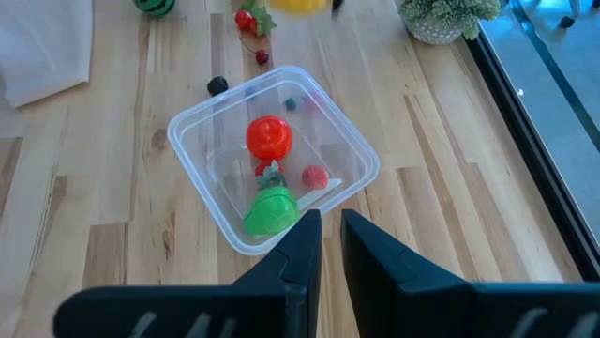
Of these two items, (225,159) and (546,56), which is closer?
(225,159)

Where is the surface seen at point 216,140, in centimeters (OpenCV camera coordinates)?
(-10.7, -3.7, 37.7)

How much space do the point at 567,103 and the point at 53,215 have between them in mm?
2200

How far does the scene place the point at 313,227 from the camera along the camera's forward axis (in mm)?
88

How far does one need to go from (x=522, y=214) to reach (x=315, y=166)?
27.0cm

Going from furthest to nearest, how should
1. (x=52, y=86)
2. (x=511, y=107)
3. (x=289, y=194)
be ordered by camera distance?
(x=511, y=107) → (x=52, y=86) → (x=289, y=194)

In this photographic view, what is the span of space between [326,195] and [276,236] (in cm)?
7.8

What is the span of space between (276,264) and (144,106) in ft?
1.277

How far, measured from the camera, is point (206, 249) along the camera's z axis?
0.324 m

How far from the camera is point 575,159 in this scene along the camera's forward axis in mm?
1485

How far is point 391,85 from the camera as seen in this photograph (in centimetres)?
44.3

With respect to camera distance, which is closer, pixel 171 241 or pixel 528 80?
pixel 171 241

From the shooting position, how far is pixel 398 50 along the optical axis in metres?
0.474

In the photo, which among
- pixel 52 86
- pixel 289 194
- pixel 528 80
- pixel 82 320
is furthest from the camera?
pixel 528 80

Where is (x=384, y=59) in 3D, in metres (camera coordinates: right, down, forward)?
(0.126, -0.169, 0.463)

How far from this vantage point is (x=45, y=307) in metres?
0.287

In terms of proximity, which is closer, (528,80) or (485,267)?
(485,267)

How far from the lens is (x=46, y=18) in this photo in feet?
1.367

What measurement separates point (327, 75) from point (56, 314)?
1.428 feet

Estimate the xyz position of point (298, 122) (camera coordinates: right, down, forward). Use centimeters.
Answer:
(-0.5, -6.3, 40.1)

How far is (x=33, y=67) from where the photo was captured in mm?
381

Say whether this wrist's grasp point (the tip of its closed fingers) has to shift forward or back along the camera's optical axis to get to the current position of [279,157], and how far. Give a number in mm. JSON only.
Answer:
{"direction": "forward", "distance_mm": 243}

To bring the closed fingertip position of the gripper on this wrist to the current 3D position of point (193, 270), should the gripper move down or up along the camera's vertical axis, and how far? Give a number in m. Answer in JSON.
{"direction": "down", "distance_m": 0.086}

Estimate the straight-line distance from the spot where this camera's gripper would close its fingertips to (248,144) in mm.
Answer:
255

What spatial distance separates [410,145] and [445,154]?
49 millimetres

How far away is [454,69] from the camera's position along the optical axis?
0.470 meters

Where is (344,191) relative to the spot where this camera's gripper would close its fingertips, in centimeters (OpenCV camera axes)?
(3.9, 0.6, 24.9)
